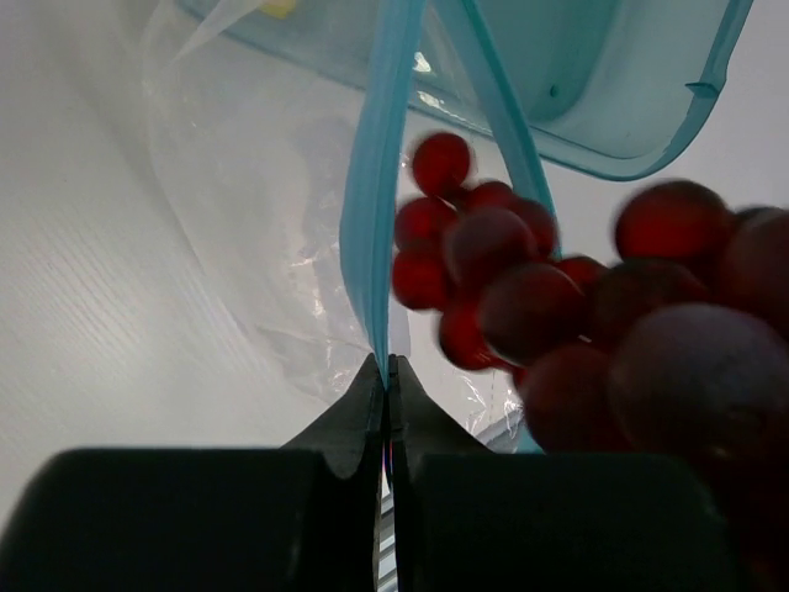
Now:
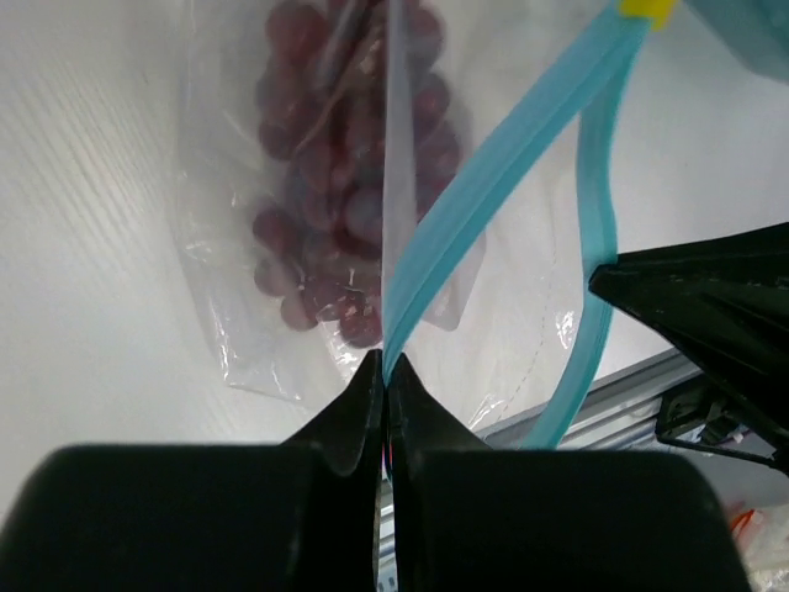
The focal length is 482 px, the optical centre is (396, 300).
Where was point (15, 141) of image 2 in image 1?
out of view
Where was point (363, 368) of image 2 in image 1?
on the gripper
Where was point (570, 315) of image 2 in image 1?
hidden
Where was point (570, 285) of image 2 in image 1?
hidden
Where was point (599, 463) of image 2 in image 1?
on the gripper
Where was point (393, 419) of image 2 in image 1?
on the gripper
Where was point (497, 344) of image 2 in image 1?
hidden
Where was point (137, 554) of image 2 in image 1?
on the gripper
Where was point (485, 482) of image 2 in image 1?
on the gripper
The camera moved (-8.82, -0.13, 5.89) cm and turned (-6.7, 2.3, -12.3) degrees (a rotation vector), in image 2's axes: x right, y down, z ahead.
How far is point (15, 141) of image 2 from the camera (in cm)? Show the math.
Match in image 1: out of view, so can't triangulate
Depth by eye ≈ 18.3 cm
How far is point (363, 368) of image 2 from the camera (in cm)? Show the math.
Match in image 1: it moves with the camera, so can't triangulate
Depth by eye ≈ 12.7 cm
